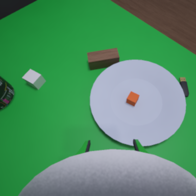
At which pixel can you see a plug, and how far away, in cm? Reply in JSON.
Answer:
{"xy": [184, 86], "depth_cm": 32.0}

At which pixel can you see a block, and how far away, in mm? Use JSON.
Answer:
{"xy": [132, 98], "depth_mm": 305}

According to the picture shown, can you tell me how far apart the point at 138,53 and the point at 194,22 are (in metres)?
1.488

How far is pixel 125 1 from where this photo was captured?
1657 millimetres

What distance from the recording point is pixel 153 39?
39.8 centimetres

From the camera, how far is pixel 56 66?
391mm

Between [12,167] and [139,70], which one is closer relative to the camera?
[12,167]

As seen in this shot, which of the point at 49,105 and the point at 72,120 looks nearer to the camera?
the point at 72,120

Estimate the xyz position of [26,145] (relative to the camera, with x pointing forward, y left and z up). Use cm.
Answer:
(31.3, 13.9, -9.2)

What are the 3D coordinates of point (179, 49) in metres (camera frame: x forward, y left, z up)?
(0.376, -0.208, 0.124)

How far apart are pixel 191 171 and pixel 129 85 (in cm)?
20.2

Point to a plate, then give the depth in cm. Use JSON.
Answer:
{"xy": [149, 108], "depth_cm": 31.3}

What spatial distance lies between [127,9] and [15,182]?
176.4 cm

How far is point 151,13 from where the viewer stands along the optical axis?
1544 mm

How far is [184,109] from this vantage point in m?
0.288

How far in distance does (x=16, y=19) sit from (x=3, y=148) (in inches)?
14.82

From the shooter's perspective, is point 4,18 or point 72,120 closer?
point 72,120

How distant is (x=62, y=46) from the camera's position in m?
0.417

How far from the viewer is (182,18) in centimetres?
147.3

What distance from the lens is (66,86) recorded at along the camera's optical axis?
1.187ft
